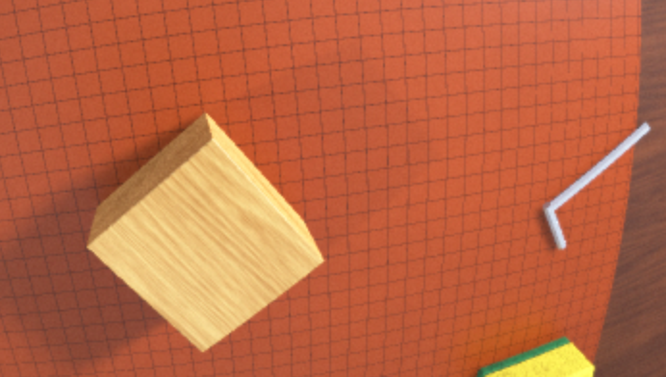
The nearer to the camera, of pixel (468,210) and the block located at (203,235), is the block located at (203,235).
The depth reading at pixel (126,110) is 0.222m.
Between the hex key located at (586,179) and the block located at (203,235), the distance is 0.197m.
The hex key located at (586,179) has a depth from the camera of 0.291m.
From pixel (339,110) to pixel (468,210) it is 0.083m.
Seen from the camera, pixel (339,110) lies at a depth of 0.247m.
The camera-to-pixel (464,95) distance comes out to 0.260m.
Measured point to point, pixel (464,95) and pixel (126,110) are 0.146m apart.
